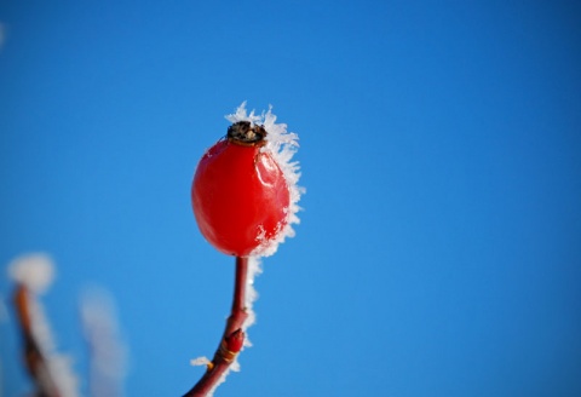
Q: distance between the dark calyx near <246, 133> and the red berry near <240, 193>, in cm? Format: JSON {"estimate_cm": 0.9}
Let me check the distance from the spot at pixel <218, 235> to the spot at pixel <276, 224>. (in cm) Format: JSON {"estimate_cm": 0.8}
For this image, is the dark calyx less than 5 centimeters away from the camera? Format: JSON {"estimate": false}
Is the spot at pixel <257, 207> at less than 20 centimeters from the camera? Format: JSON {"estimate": true}
